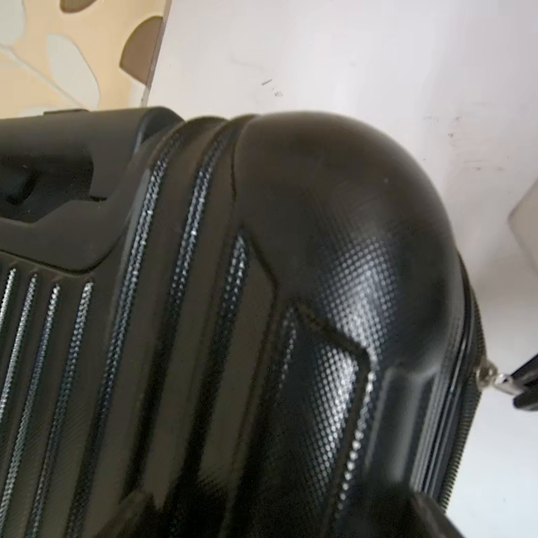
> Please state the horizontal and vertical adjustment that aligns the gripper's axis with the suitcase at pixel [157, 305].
0.035 m to the left, then 0.043 m up
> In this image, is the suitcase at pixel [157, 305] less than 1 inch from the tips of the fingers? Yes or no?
No
